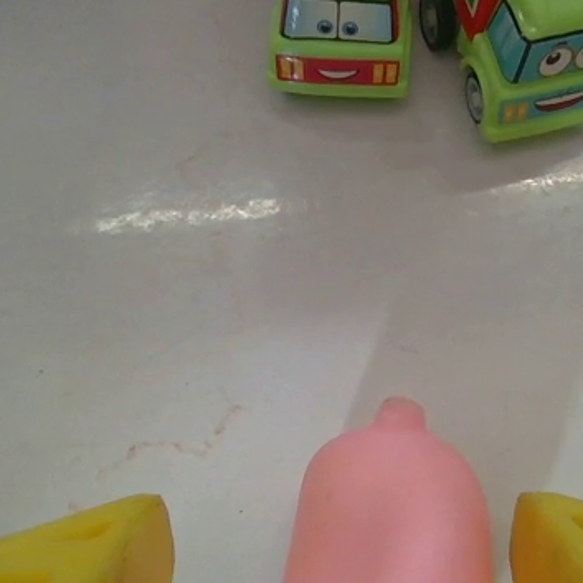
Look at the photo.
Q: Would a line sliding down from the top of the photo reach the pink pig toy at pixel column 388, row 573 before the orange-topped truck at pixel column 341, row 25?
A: No.
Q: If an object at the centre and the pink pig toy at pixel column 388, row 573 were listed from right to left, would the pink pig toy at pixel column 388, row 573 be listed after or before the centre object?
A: Before.
